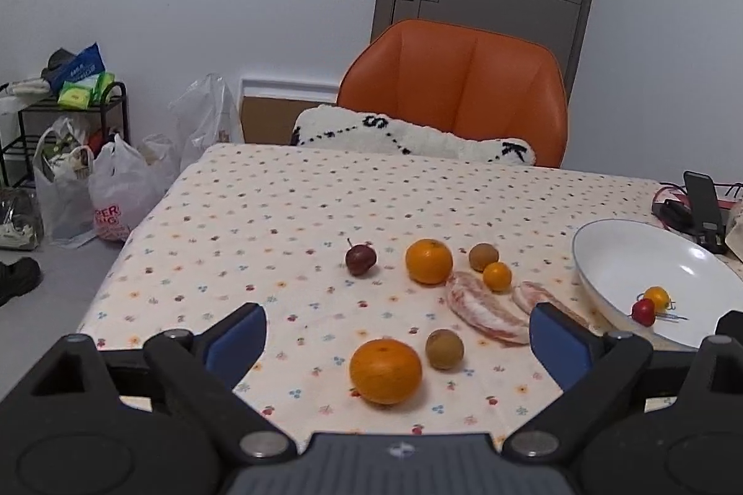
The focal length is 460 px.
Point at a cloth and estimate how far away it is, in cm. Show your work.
Location: (320, 127)
Endpoints: (295, 124), (531, 148)
Span in the image = √((531 − 295)² + (148 − 124)²) = 237 px
Real span ≈ 46.8 cm
Distance = focal length × real span / span in the image = 460 × 46.8 / 237 = 90.8 cm
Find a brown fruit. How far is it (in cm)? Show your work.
Location: (444, 349)
Endpoints: (425, 349), (463, 349)
Span in the image = 463 − 425 = 38 px
Real span ≈ 2.6 cm
Distance = focal length × real span / span in the image = 460 × 2.6 / 38 = 31.5 cm
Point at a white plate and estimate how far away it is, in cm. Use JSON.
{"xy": [623, 256], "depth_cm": 44.4}
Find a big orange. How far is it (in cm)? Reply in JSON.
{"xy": [385, 368], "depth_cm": 25.3}
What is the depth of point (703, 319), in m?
0.371
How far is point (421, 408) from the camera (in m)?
0.268
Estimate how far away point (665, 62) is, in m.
1.294
